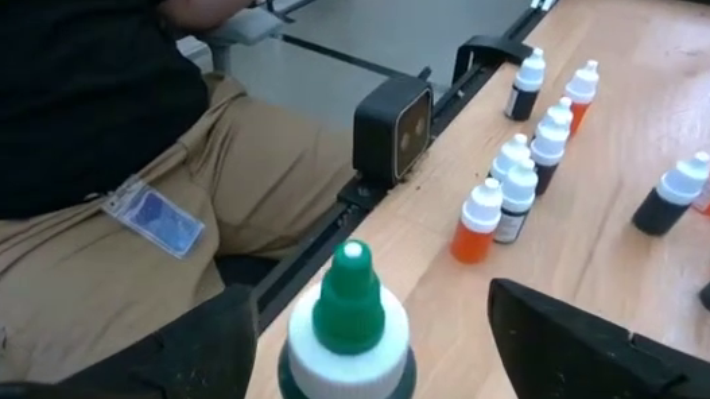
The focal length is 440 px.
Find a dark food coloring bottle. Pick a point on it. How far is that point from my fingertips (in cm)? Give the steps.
Where the fingertips would meet: at (376, 295), depth ≈ 10.9 cm
Dark food coloring bottle: at (671, 197), depth ≈ 22.3 cm
Ahead = object depth - fingertip depth = 22.3 - 10.9 = 11.4 cm
Right of the fingertips ≈ 16.3 cm
Down from the fingertips ≈ -3.0 cm
Distance = √(ahead² + right² + down²) = √(11.4² + 16.3² + (-3.0)²) = 20.1 cm
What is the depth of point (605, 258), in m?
0.229
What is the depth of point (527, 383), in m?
0.088
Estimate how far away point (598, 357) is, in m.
0.067
